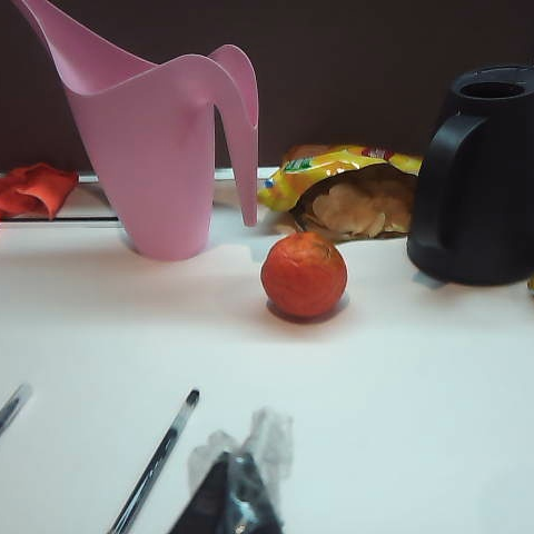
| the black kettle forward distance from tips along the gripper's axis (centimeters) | 33.3 |
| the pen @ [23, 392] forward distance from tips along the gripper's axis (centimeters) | 21.6 |
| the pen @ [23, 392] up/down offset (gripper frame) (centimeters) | down by 20.5 |
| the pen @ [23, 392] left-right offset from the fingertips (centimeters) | left by 19.5 |
